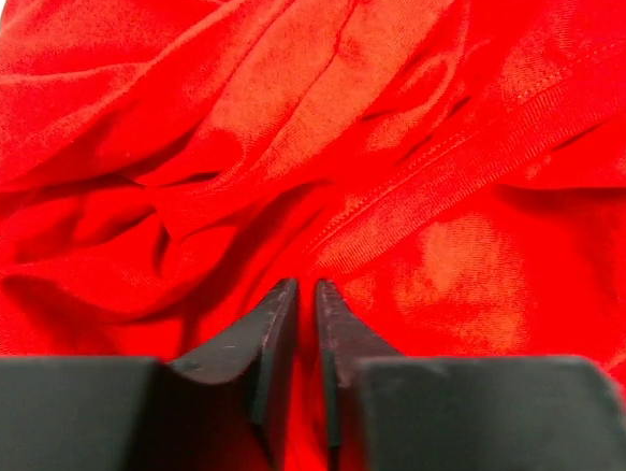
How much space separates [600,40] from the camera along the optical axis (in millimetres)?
116

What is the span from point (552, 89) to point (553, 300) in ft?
0.212

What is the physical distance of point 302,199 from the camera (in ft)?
0.448

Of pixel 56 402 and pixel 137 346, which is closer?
pixel 56 402

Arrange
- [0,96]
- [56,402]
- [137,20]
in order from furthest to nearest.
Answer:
[137,20]
[0,96]
[56,402]

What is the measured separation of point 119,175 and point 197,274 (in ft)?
0.126

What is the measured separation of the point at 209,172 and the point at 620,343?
0.426 feet

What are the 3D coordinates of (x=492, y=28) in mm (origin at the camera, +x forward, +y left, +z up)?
(128, -55, 63)

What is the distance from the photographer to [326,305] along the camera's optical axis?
0.374 feet

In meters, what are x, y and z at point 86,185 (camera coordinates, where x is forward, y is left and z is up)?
(0.128, 0.069, 0.015)

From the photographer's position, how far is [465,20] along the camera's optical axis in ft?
0.409

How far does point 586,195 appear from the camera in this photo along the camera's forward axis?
0.126 meters

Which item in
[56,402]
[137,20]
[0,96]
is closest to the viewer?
[56,402]

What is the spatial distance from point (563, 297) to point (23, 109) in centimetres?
16.6

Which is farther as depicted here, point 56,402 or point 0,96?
point 0,96

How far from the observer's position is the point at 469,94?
0.423 feet

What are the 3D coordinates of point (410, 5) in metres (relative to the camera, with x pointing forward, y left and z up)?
(0.114, -0.027, 0.063)

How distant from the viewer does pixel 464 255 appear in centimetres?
13.7

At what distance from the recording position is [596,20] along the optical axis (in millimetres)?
117

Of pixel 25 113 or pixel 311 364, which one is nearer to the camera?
pixel 25 113

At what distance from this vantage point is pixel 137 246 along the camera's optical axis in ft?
0.419
